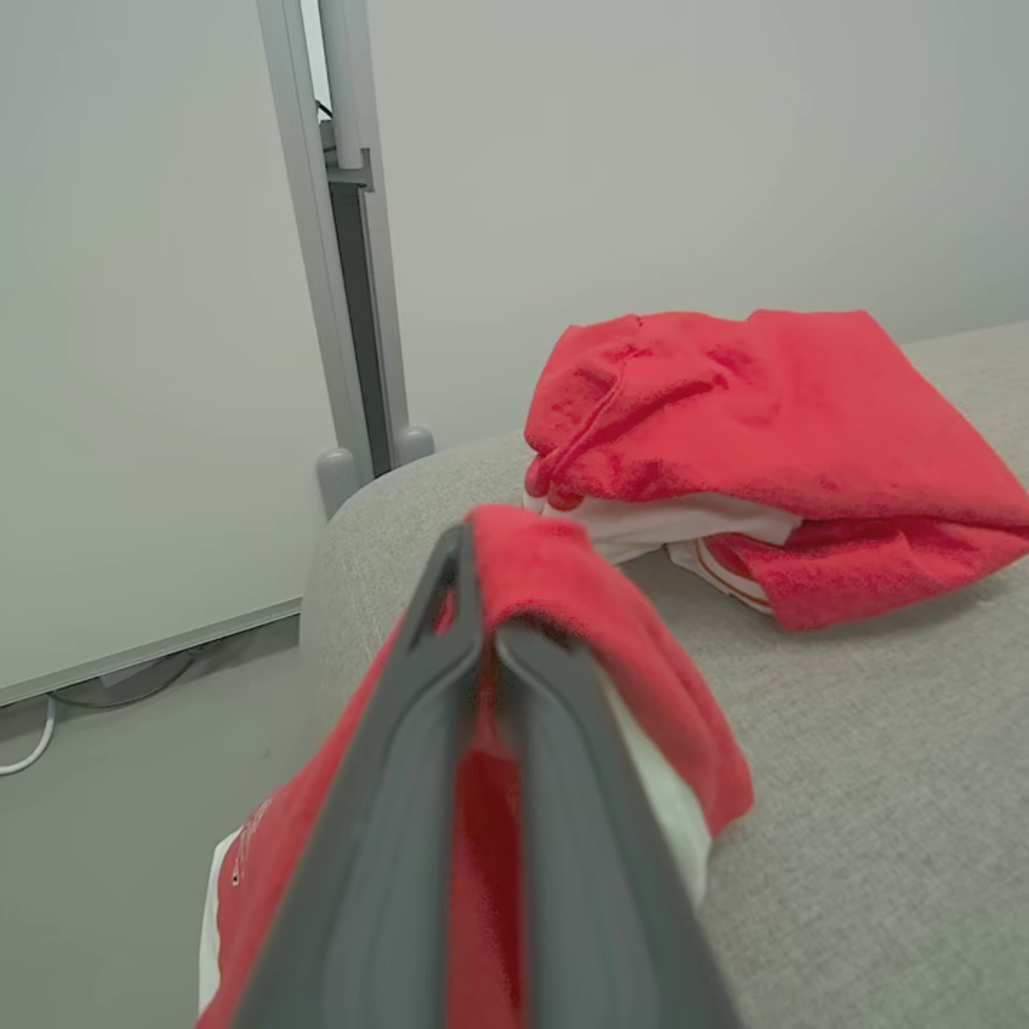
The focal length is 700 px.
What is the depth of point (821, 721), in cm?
22.3
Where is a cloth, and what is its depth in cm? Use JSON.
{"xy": [751, 445], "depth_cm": 22.6}
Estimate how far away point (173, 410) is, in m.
0.593
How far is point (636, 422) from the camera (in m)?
0.232
